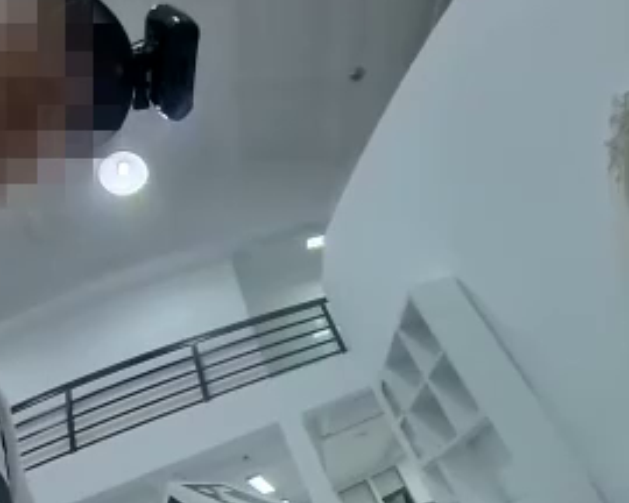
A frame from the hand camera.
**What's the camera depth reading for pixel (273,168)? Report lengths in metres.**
4.74

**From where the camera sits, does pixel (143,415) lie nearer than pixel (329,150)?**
Yes

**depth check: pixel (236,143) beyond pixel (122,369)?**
Yes

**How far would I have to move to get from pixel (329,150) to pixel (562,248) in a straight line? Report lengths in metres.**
4.18

